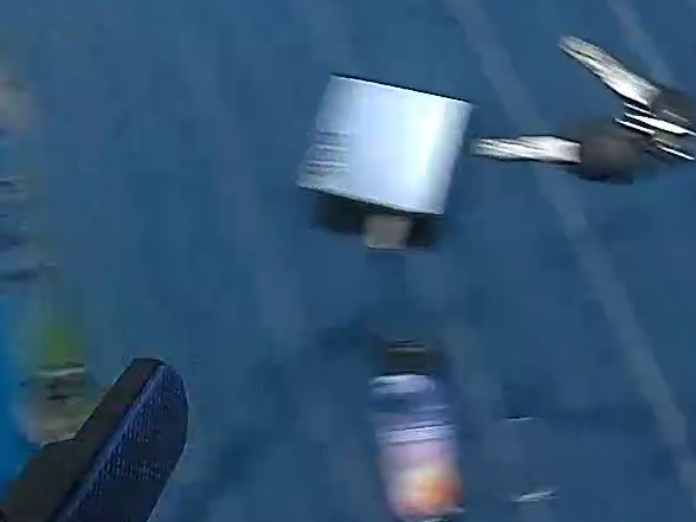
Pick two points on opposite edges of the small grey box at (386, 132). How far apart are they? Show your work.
Actual span: about 5.3 cm
Opposite edges: (368, 206), (398, 88)
Span in pixels = sqrt((398 - 368)^2 + (206 - 88)^2) = 122 px
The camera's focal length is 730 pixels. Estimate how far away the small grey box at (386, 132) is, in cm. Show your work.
Depth = focal length * actual span / span in pixels = 730 * 5.3 / 122 = 31.7 cm
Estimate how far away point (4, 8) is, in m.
0.379
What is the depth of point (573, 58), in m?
0.338
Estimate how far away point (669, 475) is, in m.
0.285
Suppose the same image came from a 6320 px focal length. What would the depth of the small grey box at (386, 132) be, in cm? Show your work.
Depth = focal length * actual span / span in pixels = 6320 * 5.3 / 122 = 274.6 cm
